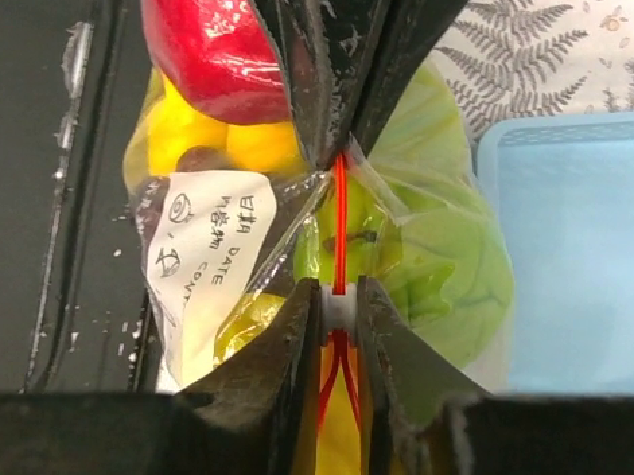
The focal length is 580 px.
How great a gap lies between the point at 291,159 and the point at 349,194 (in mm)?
32

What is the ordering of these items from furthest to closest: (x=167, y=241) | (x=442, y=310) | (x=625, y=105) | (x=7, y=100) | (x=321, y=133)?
1. (x=625, y=105)
2. (x=7, y=100)
3. (x=167, y=241)
4. (x=442, y=310)
5. (x=321, y=133)

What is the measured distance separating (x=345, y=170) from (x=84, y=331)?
0.268 metres

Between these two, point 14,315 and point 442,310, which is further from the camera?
point 14,315

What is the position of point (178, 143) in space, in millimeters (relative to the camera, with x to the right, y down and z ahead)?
(-47, -32, 199)

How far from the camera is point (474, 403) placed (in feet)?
0.109

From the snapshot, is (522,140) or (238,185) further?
(522,140)

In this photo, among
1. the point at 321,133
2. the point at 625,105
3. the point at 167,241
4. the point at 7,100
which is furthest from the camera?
the point at 625,105

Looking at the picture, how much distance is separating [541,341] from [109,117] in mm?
308

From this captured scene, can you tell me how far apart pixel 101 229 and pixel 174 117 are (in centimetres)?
17.9

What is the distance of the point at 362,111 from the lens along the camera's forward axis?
0.132 metres

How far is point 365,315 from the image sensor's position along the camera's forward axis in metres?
0.114

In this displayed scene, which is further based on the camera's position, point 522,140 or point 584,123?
point 522,140

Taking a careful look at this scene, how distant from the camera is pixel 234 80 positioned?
161 millimetres

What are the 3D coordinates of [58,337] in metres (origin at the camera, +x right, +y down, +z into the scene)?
(-0.156, 0.060, 0.359)

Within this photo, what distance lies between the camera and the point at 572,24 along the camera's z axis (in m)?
0.366

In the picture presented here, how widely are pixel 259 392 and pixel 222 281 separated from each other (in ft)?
0.308

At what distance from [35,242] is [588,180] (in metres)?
0.350

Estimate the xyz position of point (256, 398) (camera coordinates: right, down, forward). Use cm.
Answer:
(-0.8, 2.0, 7.4)

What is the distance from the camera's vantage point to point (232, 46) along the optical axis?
0.157 m

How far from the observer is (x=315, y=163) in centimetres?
14.8

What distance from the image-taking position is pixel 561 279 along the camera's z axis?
1.242ft

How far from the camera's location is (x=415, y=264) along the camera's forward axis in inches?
6.31
